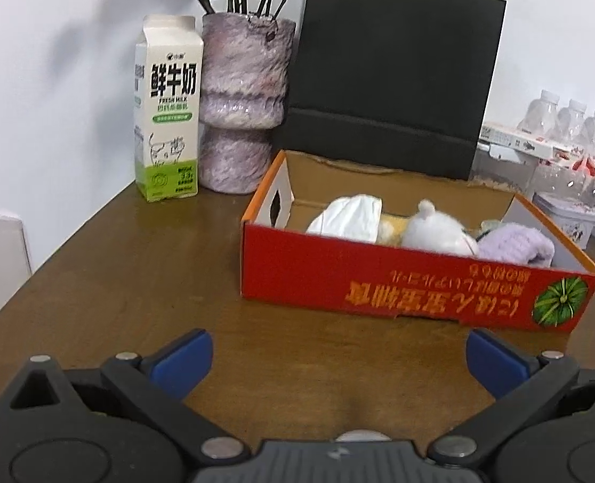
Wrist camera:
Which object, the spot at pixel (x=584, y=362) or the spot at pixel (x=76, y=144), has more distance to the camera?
spot at pixel (x=76, y=144)
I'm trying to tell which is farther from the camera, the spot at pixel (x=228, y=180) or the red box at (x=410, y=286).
spot at pixel (x=228, y=180)
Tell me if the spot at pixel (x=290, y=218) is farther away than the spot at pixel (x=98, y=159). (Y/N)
N
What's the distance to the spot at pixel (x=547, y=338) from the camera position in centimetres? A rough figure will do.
31
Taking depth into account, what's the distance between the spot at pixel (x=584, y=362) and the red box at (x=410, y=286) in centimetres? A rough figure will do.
19
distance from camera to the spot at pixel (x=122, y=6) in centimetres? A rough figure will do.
52
